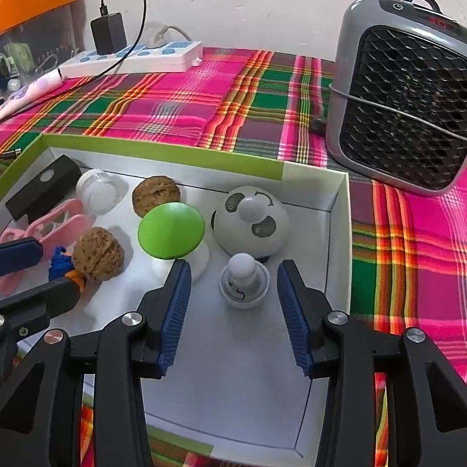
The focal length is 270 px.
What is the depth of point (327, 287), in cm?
13.2
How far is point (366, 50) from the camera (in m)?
0.127
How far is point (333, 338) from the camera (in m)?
0.071
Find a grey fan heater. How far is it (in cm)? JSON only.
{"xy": [412, 108], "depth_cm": 13.3}
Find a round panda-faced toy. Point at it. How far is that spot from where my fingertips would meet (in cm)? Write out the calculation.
Where the fingertips would meet: pixel (234, 273), depth ≈ 12.9 cm
Round panda-faced toy: pixel (251, 222), depth ≈ 14.1 cm
Forward = object depth - fingertip depth = 14.1 - 12.9 = 1.2 cm
Right of the fingertips ≈ 0.9 cm
Down from the fingertips ≈ -2.4 cm
Straight-line distance = sqrt(forward^2 + right^2 + down^2) = sqrt(1.2^2 + 0.9^2 + (-2.4)^2) = 2.8 cm
